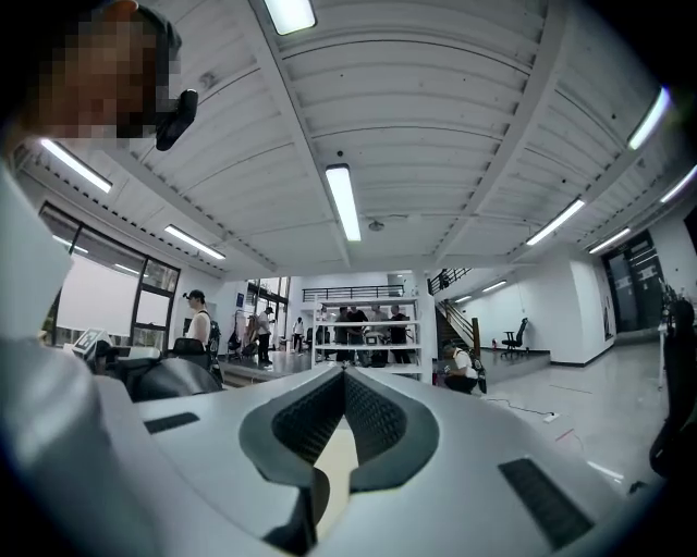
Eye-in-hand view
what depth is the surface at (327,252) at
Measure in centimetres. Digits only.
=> 353.9
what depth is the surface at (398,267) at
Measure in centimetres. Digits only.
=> 366.3
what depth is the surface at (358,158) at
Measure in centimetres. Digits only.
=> 146.9
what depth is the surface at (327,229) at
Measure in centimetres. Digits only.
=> 270.2
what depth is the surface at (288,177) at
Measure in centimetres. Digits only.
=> 168.3
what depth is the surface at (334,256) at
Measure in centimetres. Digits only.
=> 369.8
